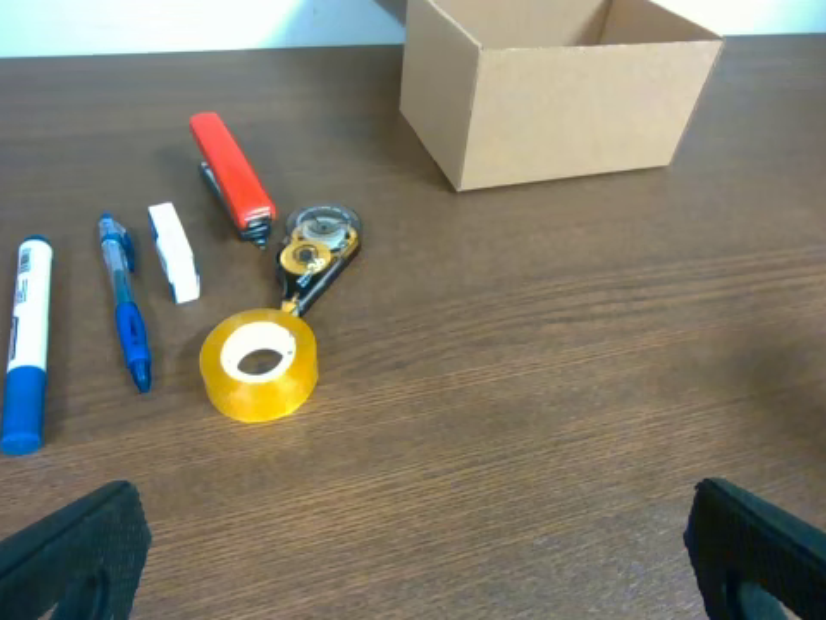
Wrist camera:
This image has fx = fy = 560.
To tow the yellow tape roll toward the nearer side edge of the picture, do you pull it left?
Yes
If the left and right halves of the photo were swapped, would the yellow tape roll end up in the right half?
Yes
